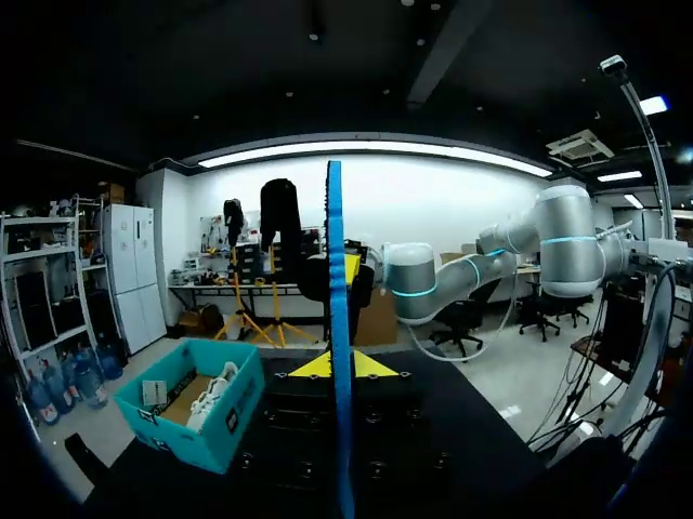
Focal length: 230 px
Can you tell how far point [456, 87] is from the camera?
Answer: Approx. 2.11 meters
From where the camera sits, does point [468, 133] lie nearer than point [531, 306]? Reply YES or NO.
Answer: NO
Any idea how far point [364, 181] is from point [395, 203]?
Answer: Approx. 0.56 meters
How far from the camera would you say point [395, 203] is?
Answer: Approx. 3.15 meters
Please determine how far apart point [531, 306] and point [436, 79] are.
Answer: Approx. 3.03 meters
